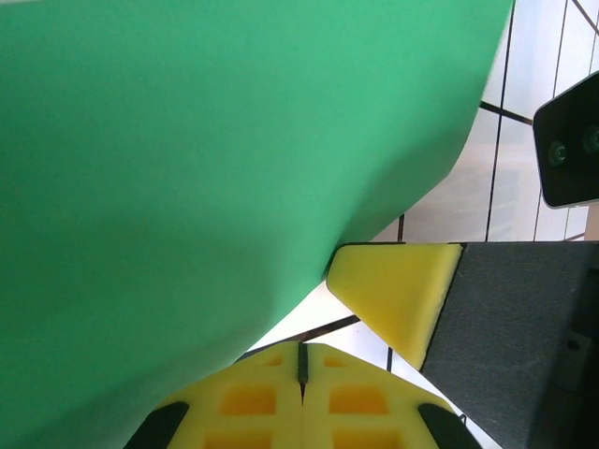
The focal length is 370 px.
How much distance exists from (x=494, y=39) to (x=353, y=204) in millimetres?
146

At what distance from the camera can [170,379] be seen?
92 millimetres

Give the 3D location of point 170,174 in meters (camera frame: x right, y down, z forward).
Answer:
(-0.027, -0.011, 0.079)

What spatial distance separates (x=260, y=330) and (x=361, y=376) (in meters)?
0.046

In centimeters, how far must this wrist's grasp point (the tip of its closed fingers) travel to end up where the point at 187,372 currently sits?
3.0

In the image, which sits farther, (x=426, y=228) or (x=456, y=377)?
(x=426, y=228)

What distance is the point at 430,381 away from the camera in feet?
0.311

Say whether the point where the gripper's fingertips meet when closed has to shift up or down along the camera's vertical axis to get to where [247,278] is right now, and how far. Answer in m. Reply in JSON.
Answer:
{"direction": "up", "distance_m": 0.020}

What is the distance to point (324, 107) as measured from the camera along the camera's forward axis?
0.344ft

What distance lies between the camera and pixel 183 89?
78 millimetres

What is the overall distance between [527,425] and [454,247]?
4.5 cm

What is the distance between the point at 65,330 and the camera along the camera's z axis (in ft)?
0.236

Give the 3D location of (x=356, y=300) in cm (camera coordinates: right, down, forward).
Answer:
(1.8, 2.2, 11.1)

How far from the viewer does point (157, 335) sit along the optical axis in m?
0.084

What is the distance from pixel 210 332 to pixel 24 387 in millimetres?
39

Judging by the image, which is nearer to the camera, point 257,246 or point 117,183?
point 117,183

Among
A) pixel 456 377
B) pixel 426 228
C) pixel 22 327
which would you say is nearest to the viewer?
pixel 22 327

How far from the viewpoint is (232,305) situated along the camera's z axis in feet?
0.321

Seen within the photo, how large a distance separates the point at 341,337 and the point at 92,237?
0.341 feet

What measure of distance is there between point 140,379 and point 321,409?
0.047 meters

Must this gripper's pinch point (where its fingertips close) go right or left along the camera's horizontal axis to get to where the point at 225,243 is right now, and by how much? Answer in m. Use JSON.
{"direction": "left", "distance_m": 0.019}

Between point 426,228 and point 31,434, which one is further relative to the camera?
point 426,228

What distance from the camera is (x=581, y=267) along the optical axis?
9.4 centimetres

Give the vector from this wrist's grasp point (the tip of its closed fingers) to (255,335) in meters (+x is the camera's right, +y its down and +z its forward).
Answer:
(-0.014, -0.002, 0.017)

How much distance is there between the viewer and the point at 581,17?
1.001ft

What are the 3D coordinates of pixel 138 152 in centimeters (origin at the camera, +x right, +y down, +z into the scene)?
(-3.2, -1.5, 7.5)

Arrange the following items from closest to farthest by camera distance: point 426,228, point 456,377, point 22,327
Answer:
point 22,327 < point 456,377 < point 426,228
